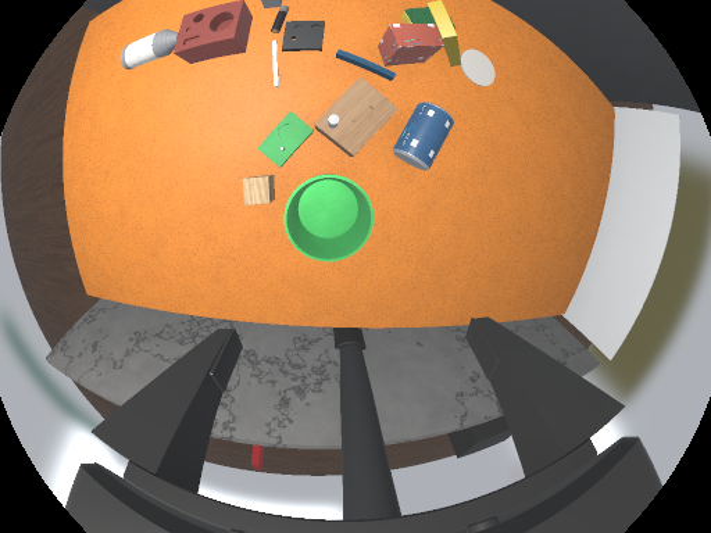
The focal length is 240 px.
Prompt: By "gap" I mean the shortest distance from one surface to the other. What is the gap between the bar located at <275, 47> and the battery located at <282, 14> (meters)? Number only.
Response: 0.018

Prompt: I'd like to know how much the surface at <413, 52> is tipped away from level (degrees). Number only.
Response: 88

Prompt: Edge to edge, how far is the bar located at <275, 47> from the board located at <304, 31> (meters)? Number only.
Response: 0.010

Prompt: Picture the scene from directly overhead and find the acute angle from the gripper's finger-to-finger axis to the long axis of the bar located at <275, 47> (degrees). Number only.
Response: 87

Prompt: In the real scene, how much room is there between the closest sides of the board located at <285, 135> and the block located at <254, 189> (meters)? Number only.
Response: 0.019

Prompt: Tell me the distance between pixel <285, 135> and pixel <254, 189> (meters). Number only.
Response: 0.111

